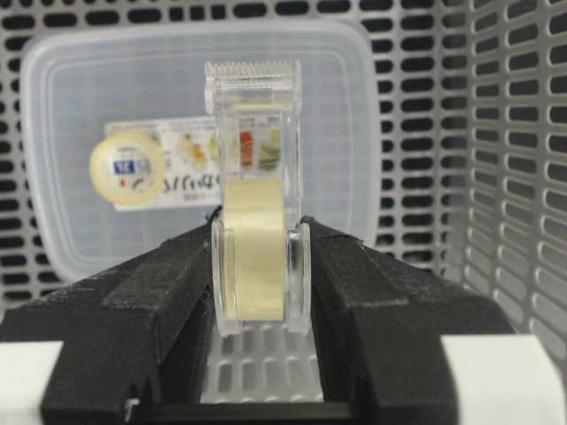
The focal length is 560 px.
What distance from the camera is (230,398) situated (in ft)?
1.09

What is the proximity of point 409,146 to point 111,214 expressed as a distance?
0.669ft

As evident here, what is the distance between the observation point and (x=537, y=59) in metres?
0.29

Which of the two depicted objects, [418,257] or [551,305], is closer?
[551,305]

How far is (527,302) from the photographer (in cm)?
31.7

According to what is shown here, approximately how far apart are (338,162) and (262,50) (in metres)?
0.09

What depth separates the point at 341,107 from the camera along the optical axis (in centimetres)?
35.5

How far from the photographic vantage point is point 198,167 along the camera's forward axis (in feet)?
1.13

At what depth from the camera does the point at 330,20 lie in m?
0.34

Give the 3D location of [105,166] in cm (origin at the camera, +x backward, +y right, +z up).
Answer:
(-33.0, -9.8, 2.5)

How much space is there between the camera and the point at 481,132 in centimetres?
35.6

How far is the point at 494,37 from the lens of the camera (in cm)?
32.9

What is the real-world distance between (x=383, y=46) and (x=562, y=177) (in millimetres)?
141

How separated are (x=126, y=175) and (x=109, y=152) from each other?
1.7 cm

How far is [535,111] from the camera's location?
0.984 ft

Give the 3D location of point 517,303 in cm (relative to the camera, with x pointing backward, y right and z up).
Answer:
(-32.8, 14.3, -5.5)

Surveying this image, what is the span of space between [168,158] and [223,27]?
0.281 ft

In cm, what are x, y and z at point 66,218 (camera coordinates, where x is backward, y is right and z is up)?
(-35.8, -13.2, -0.6)

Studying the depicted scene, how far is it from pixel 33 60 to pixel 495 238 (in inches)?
11.85
